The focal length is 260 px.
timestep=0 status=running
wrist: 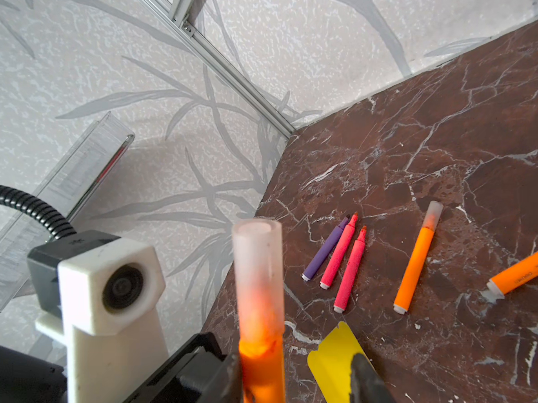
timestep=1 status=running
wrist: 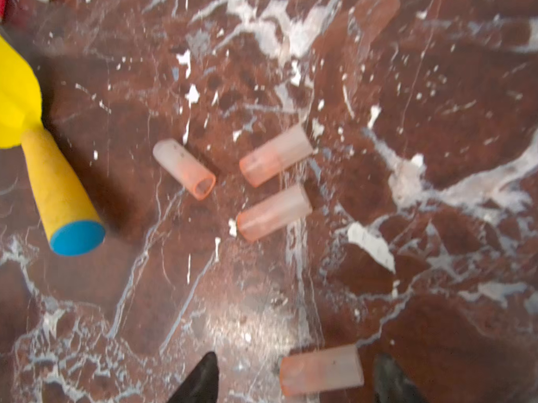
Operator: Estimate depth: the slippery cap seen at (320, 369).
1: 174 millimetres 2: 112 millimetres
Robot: 2
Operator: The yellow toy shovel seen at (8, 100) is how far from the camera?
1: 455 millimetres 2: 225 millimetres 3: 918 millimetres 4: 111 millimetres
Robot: 2
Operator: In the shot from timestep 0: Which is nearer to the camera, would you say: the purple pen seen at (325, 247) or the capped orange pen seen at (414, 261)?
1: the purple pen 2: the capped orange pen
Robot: 2
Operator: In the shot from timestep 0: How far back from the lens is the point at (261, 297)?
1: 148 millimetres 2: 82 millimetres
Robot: 2
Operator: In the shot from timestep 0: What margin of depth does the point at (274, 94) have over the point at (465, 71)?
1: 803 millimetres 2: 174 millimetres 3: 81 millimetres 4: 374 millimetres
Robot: 4
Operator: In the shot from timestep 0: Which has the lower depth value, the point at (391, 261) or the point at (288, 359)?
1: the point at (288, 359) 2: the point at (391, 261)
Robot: 2
